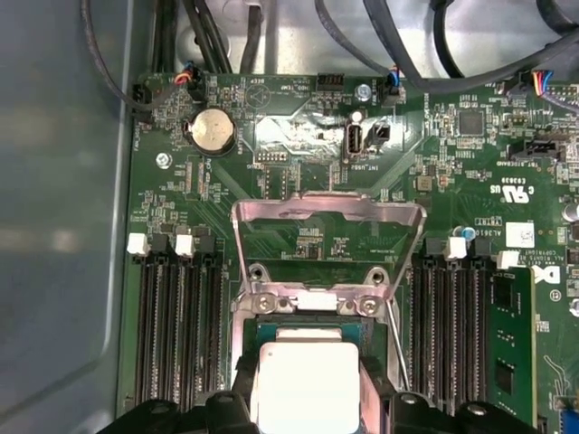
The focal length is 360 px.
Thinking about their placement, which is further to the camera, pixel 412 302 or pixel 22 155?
pixel 412 302

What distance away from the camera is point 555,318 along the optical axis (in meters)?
0.163

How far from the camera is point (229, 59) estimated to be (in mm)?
192

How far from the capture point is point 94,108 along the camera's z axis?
145mm

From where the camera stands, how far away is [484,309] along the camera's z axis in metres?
0.158

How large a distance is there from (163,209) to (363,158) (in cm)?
9.8

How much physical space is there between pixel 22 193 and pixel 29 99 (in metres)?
0.029

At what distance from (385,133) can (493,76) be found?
5.7cm

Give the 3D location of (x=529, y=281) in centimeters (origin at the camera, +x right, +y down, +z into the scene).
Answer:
(9.0, 2.3, 13.3)

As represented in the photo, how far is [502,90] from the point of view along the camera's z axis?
0.171m

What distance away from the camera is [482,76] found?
0.164 metres

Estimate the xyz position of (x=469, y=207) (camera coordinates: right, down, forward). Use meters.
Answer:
(0.086, -0.006, 0.168)

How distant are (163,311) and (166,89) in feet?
0.326

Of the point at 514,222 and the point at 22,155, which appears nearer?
the point at 22,155

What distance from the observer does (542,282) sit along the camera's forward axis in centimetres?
16.4

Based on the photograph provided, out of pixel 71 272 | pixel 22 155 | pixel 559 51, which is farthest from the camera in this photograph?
pixel 559 51

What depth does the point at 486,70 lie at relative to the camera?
0.185 metres

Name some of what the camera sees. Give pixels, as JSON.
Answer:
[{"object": "load plate", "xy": [328, 210]}]
